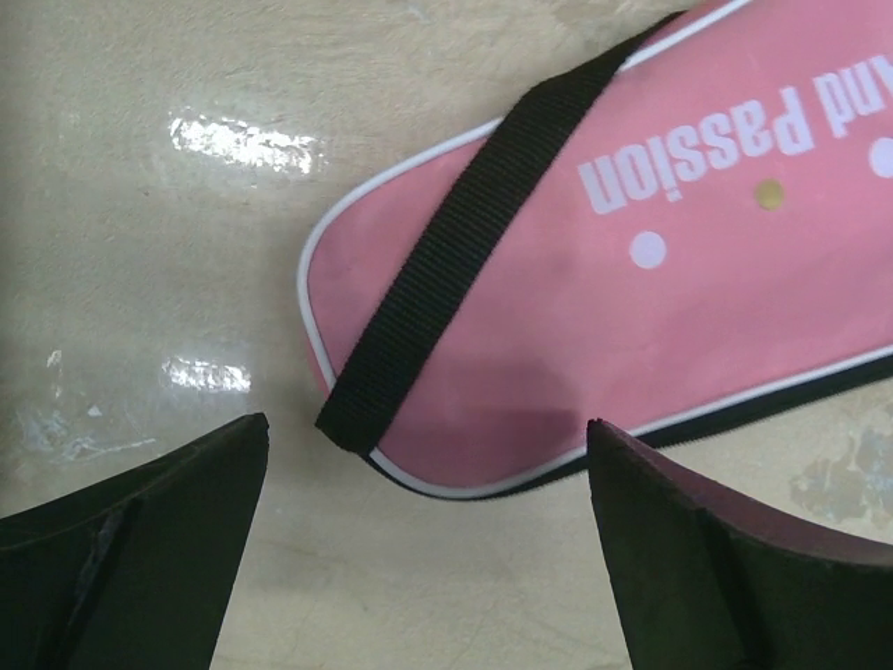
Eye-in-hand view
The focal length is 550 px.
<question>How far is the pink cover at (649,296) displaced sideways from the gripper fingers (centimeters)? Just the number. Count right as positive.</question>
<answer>6.8</answer>
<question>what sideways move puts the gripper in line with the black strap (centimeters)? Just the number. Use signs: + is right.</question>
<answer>1.1</answer>
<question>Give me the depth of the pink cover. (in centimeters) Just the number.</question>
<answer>16.7</answer>
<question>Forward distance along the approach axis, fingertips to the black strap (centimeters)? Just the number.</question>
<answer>5.0</answer>
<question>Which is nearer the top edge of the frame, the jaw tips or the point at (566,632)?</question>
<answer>the jaw tips</answer>
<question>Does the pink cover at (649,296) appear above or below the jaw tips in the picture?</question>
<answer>above</answer>
